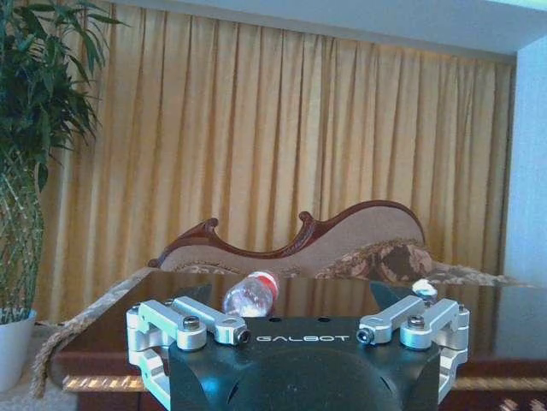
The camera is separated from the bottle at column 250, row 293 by forty-seven centimetres.
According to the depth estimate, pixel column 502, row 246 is two hundred eighty-two centimetres from the camera.
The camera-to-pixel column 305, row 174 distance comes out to two hundred fifty-five centimetres.
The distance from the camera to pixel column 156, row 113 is two hundred forty-three centimetres.
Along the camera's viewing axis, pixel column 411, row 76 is two hundred seventy-five centimetres out.
